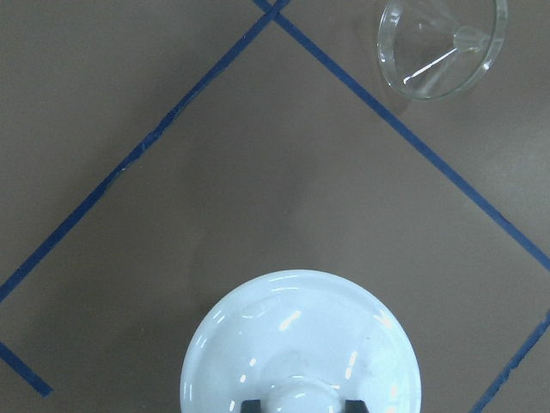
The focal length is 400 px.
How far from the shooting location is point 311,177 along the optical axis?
380 millimetres

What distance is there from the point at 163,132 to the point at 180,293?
0.15m

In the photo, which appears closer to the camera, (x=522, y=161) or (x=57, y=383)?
(x=57, y=383)

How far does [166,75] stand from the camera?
1.240 feet

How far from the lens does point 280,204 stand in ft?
1.24

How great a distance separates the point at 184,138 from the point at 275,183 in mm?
95

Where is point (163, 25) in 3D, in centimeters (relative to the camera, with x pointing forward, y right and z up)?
(38.2, -10.7, 17.5)

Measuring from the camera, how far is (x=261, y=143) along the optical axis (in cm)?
38.0

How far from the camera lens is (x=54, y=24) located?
1.229ft

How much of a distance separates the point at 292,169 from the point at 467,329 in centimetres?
22.7

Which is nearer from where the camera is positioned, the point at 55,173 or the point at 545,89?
the point at 55,173

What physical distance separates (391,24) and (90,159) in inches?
12.52

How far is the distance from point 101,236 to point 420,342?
311 mm

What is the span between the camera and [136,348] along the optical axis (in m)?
0.36

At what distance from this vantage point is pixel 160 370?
1.170 feet

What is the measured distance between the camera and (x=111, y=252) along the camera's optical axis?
14.20 inches

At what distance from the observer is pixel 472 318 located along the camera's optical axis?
0.38 meters

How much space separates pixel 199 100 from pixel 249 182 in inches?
3.60

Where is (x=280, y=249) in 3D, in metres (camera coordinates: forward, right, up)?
(0.373, 0.005, -0.038)

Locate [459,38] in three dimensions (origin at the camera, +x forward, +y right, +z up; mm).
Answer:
(402, 185, 172)
